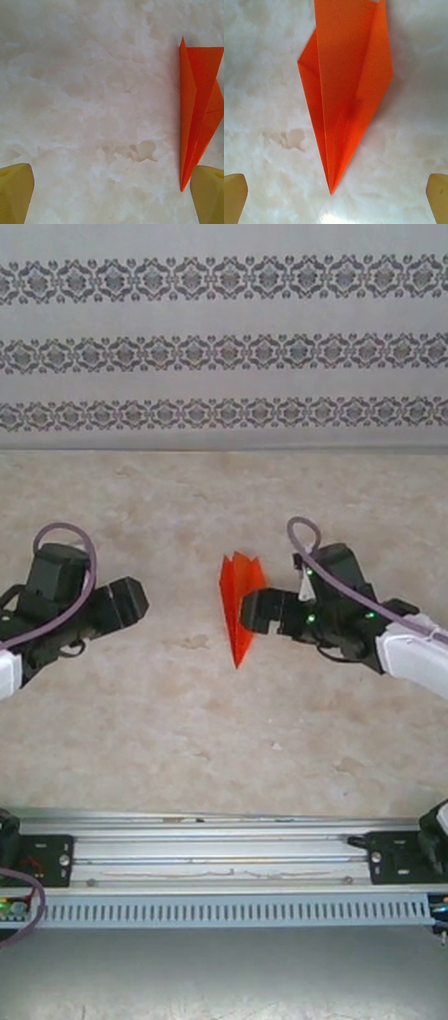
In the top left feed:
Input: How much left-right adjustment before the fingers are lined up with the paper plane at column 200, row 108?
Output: Looks like 112 mm right.
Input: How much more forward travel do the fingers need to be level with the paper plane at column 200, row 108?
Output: 161 mm or so.
